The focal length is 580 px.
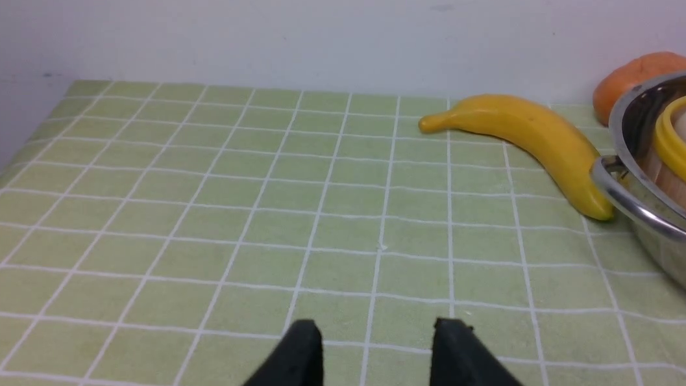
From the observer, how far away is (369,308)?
1.092ft

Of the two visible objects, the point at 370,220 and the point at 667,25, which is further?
the point at 667,25

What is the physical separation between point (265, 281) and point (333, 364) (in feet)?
0.248

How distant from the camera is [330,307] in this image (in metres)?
0.334

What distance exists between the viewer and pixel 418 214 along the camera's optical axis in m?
0.404

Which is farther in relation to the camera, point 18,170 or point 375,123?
point 375,123

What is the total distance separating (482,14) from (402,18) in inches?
2.68

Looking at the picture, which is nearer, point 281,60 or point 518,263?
point 518,263

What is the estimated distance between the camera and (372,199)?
0.419 metres

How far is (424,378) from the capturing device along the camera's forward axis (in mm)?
293

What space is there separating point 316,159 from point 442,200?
0.108 m

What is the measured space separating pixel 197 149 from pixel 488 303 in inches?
10.45

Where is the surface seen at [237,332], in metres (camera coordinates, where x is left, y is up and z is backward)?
(0.057, -0.076, -0.320)

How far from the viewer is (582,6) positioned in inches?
19.15

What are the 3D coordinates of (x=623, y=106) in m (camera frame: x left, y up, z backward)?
(-0.180, 0.056, -0.373)

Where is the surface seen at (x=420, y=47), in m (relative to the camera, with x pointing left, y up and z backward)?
(-0.069, 0.129, -0.524)

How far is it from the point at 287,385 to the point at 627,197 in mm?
272

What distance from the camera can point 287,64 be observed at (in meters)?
0.549

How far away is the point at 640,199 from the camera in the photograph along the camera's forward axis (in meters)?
0.312

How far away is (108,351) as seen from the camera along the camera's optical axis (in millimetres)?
310

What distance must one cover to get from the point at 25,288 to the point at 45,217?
69mm

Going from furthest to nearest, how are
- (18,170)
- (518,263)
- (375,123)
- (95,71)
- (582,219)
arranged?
(95,71) > (375,123) > (18,170) > (582,219) > (518,263)

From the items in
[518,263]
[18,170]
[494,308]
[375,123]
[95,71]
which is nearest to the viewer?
[494,308]
